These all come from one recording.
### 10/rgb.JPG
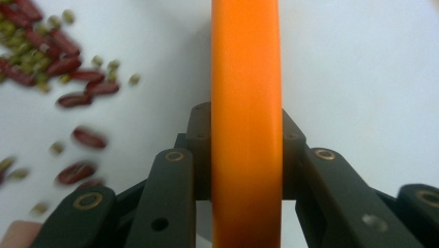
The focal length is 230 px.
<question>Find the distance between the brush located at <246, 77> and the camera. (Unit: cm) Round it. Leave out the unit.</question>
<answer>6</answer>
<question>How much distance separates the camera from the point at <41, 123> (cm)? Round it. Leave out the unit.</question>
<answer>11</answer>
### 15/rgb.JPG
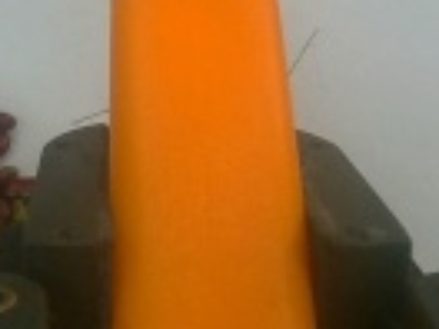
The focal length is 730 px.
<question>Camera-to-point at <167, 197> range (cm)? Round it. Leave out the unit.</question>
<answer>8</answer>
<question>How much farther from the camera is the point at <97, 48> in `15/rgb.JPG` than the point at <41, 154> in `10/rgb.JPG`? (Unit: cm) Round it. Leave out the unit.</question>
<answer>12</answer>
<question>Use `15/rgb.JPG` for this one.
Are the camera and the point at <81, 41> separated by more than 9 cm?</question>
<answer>Yes.</answer>
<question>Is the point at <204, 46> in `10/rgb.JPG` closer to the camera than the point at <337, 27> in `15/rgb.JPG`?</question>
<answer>Yes.</answer>
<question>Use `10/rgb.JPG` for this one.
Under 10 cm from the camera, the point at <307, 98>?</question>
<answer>No.</answer>
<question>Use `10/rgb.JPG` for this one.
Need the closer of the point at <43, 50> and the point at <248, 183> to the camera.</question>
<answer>point at <248, 183></answer>
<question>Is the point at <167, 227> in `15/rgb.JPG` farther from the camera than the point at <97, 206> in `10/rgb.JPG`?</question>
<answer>Yes.</answer>
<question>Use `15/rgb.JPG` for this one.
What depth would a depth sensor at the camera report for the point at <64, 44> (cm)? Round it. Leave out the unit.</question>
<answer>23</answer>
